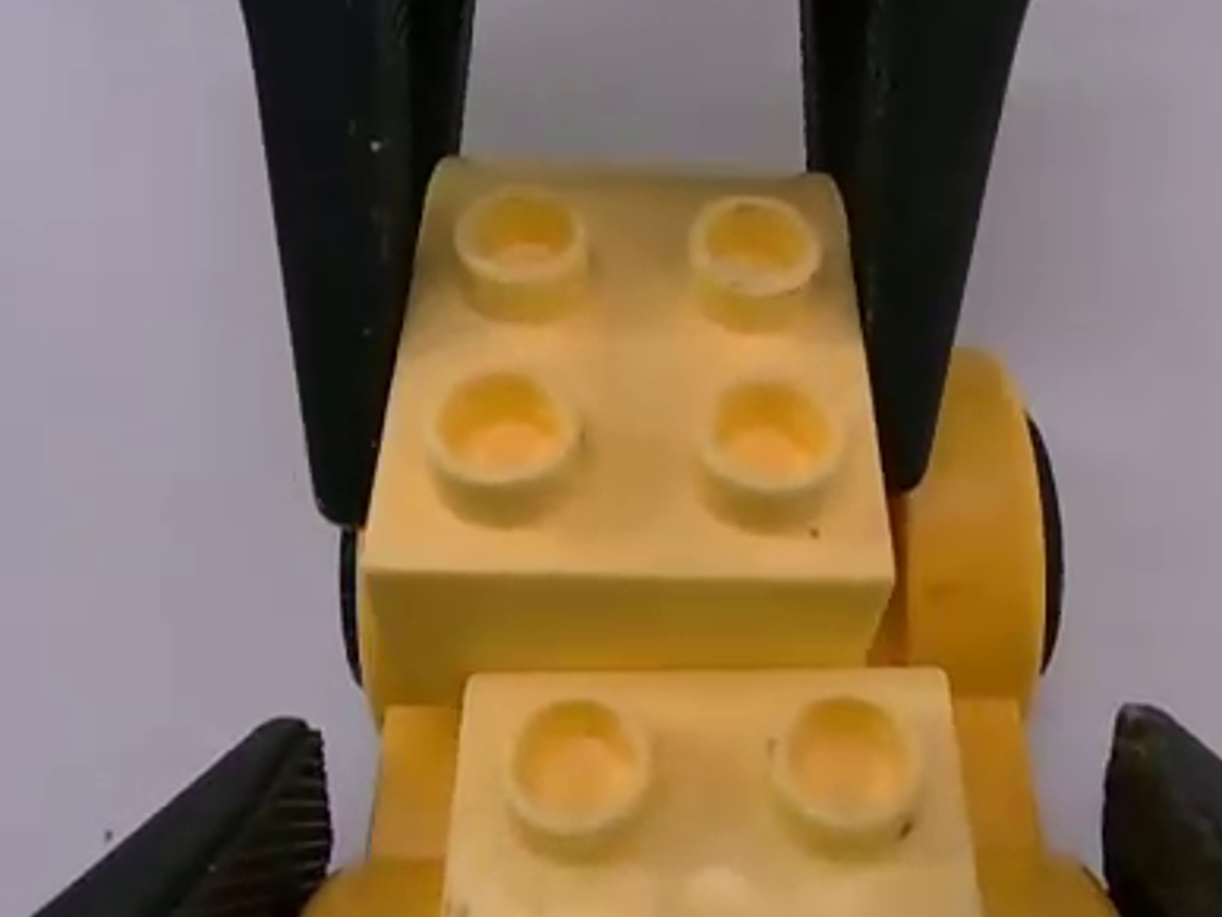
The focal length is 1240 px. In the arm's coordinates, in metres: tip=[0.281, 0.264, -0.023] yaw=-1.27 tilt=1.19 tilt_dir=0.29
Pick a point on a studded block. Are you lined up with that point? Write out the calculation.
Studded block: at (710, 827)
Where the gripper would land, going straight down: (712, 789)
Offset right in the picture ~ -0.001 m
Offset up in the picture ~ -0.011 m
Picture right, in the arm's axes = (cos(yaw), sin(yaw)) = (cos(-1.27), sin(-1.27)) = (0.296, -0.955)
Picture up, in the arm's axes = (-sin(yaw), cos(yaw)) = (0.955, 0.296)
Move = offset right * picture right + offset up * picture up = -0.001 * (0.296, -0.955) + (-0.011) * (0.955, 0.296) = (-0.011, -0.002) m
Target = tip + move = (0.281, 0.264) + (-0.011, -0.002) = (0.270, 0.262) m
Distance to move = sqrt((-0.011)**2 + (-0.002)**2) = 0.011 m
Lined up (within 0.02 m)? 0.011 < 0.02, so yes
